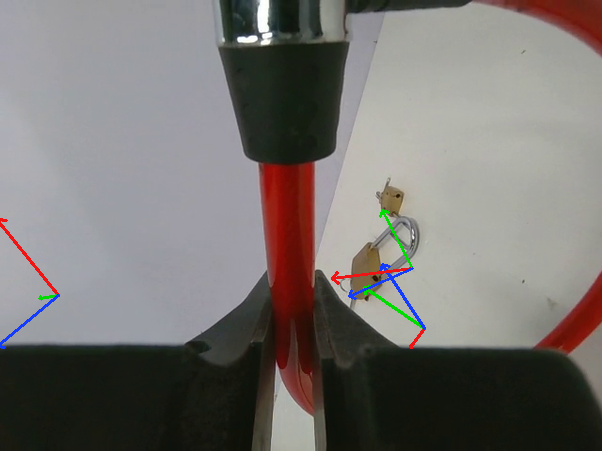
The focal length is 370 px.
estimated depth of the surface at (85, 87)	502 mm
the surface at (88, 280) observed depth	584 mm
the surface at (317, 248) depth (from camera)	656 mm
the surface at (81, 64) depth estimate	492 mm
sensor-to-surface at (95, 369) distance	33 mm
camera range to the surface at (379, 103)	513 mm
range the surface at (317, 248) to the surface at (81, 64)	449 mm
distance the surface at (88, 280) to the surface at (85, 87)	294 mm
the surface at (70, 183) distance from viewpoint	533 mm
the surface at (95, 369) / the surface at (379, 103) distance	532 mm
